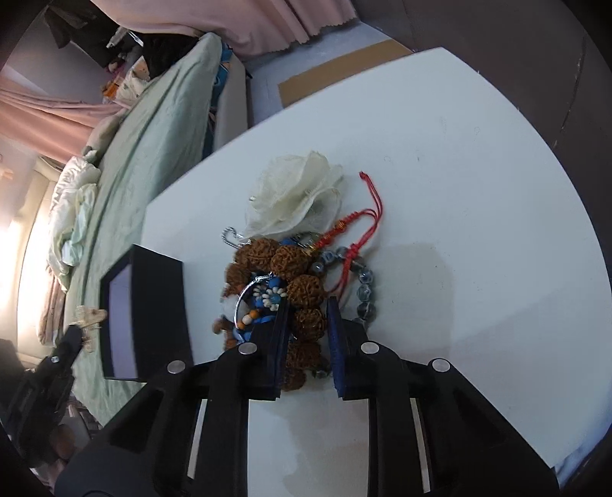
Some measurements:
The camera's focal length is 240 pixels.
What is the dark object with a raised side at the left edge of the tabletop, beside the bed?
A black box
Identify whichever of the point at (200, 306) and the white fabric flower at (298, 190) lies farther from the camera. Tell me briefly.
The point at (200, 306) lies farther out.
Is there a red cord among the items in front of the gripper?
Yes, there is.
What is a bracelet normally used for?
It is worn around the wrist as jewellery.
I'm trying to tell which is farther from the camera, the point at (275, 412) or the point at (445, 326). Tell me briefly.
The point at (275, 412), by depth.
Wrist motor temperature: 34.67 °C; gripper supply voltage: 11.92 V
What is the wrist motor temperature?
34.67 °C
